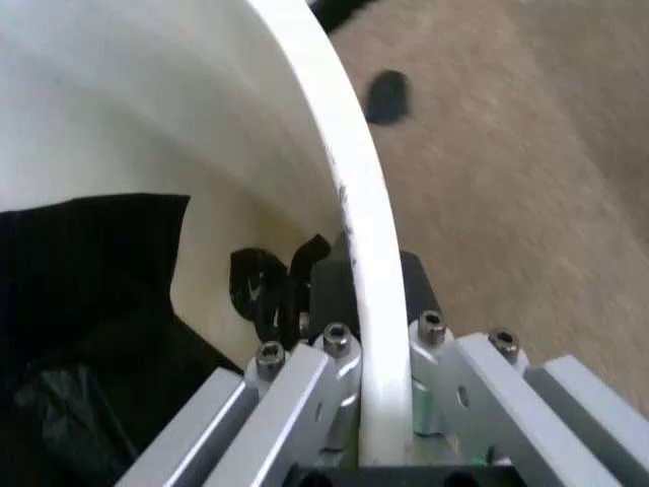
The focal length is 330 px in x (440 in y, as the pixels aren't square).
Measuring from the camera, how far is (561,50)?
0.38 meters

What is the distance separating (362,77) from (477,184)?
0.19 m

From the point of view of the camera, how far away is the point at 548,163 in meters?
0.36

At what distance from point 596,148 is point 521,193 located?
0.266 feet

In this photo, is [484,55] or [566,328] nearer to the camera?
[566,328]

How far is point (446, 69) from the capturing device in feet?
1.37

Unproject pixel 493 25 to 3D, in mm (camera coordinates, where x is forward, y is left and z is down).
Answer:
(410, -214, -205)

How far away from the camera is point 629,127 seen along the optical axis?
13.54 inches

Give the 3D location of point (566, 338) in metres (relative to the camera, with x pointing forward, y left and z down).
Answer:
(0.330, -0.247, 0.072)

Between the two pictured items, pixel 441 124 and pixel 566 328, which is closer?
pixel 566 328

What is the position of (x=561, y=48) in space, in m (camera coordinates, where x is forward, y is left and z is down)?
(0.380, -0.278, -0.170)

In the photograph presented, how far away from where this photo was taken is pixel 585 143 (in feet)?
1.16

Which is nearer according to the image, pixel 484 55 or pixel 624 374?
pixel 624 374

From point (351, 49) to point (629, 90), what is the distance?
1.057 feet

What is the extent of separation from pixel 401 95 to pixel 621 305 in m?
0.29

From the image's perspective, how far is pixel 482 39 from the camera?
1.348 feet

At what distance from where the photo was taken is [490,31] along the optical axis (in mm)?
410

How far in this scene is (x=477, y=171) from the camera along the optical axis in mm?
383

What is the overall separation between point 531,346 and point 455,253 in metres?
0.10

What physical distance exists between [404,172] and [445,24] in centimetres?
16.3

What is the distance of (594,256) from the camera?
0.33 m
